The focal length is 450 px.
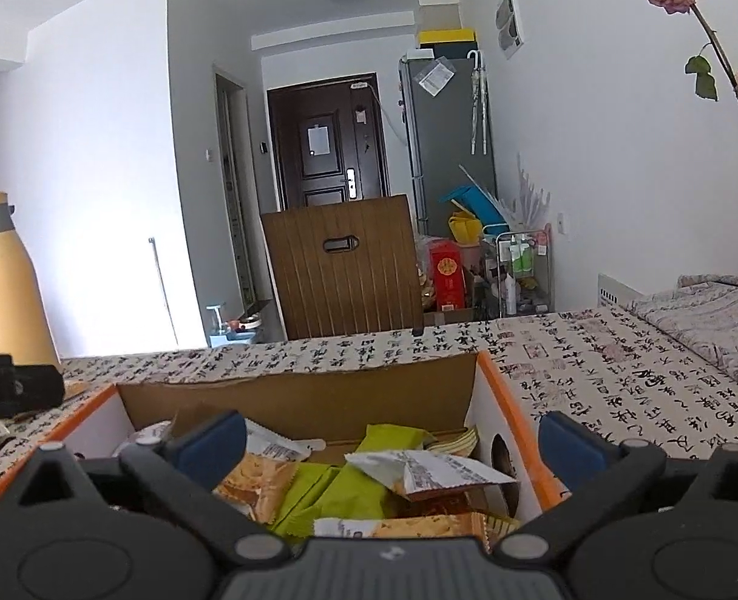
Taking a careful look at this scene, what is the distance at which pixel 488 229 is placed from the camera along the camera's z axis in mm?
2492

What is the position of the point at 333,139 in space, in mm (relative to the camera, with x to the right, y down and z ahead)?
(-383, -1674, 4514)

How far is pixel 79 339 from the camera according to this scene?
2.801 meters

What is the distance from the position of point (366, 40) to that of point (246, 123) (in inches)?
61.09

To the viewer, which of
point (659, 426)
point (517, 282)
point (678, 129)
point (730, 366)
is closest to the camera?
point (659, 426)

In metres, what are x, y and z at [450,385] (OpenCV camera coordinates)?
(0.063, 0.066, 0.342)

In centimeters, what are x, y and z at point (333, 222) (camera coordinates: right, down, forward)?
(-9.3, -20.1, 116.3)

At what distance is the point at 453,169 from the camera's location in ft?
9.421

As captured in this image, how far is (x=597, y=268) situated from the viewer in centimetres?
141.8

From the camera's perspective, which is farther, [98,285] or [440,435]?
[98,285]

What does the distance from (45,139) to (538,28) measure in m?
3.118

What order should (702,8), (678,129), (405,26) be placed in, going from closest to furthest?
(702,8), (678,129), (405,26)

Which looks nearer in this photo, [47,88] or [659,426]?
[659,426]

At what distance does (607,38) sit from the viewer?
1.021m

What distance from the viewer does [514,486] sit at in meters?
0.220

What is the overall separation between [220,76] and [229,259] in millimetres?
1518

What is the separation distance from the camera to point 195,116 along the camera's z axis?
9.128 feet

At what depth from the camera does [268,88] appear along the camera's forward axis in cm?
434.6

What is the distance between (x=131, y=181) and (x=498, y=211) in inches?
88.41

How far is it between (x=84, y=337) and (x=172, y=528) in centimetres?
341.7

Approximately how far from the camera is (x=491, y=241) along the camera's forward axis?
2070mm

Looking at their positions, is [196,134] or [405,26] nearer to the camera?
[196,134]

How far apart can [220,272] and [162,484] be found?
3.244 meters
